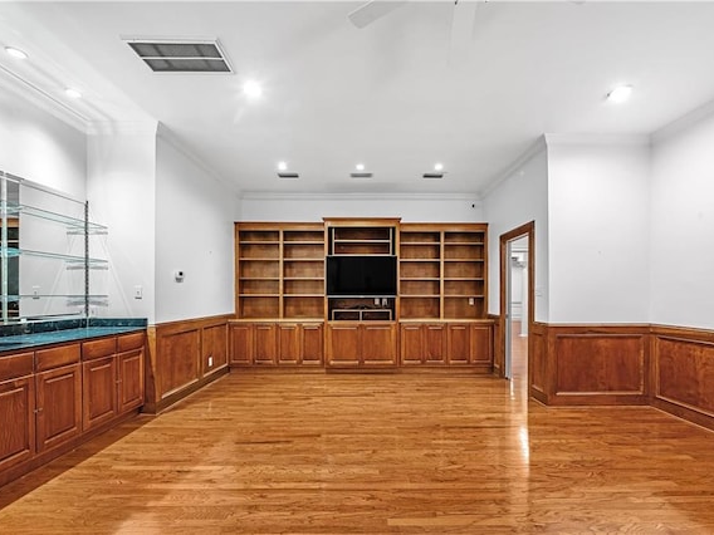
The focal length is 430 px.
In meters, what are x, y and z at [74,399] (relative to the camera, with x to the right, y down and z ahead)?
(-2.26, 1.06, 3.46)

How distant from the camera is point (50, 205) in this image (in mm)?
4077

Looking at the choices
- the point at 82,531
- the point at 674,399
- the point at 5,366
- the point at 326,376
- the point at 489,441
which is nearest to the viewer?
the point at 82,531

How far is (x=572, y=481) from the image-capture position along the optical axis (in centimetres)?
287

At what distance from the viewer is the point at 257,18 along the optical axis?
268cm

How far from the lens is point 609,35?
2846mm

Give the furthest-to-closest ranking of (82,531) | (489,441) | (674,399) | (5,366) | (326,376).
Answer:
(326,376) > (674,399) > (489,441) > (5,366) > (82,531)

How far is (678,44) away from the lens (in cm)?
294

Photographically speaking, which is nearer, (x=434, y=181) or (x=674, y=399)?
(x=674, y=399)

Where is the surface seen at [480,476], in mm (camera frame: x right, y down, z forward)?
(863, 1456, 2956)

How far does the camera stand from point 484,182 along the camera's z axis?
6.74 m

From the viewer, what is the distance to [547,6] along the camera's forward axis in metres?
2.55

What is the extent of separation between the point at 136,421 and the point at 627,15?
5.22 m

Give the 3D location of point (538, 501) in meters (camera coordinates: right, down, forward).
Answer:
(1.12, 1.44, 2.61)

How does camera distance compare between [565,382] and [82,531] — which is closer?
[82,531]

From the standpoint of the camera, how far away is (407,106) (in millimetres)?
3955

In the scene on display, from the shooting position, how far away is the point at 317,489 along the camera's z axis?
2.81m

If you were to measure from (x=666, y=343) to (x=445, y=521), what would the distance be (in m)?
3.53

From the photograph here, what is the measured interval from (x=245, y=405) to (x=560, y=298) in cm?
376

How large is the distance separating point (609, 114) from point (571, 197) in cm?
94

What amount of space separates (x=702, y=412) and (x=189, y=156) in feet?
20.3

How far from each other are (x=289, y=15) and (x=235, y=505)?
3.02 metres

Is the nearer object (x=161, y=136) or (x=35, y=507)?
(x=35, y=507)
